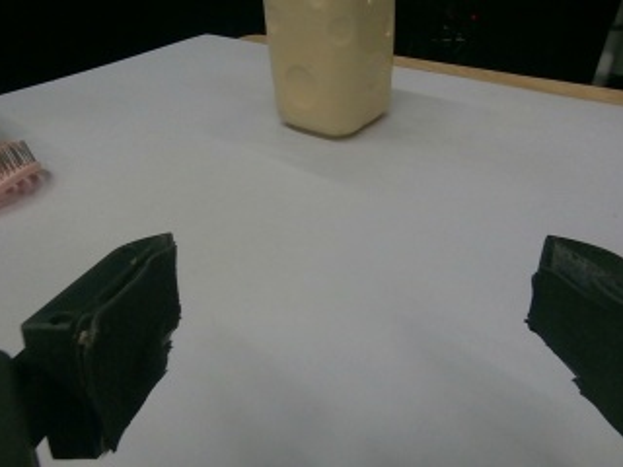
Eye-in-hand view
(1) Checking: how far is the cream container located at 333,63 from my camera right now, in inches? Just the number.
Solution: 11.9
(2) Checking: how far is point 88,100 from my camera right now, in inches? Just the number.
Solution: 18.3
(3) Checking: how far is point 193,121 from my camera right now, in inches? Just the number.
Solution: 15.7
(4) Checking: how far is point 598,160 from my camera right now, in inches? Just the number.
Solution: 11.5
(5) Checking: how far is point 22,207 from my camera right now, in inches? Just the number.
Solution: 11.8
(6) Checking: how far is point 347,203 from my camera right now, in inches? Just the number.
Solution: 10.8
